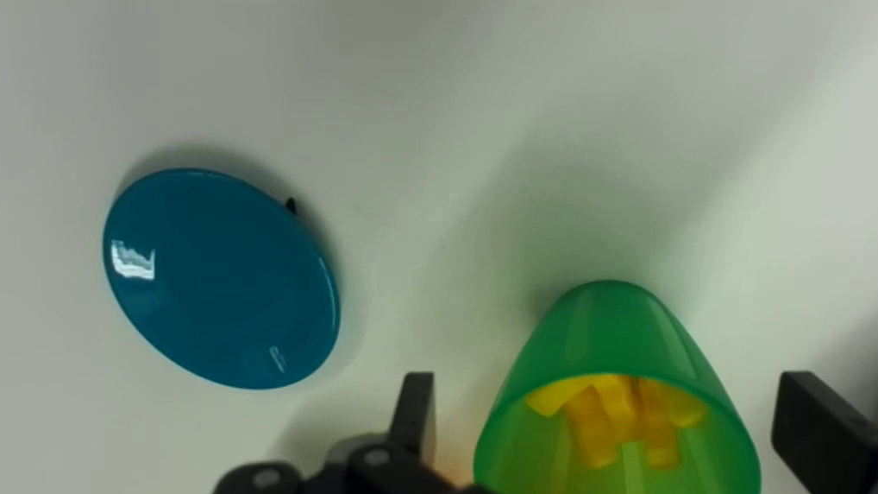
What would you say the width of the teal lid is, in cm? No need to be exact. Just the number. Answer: 10
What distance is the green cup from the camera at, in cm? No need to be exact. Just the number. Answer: 18
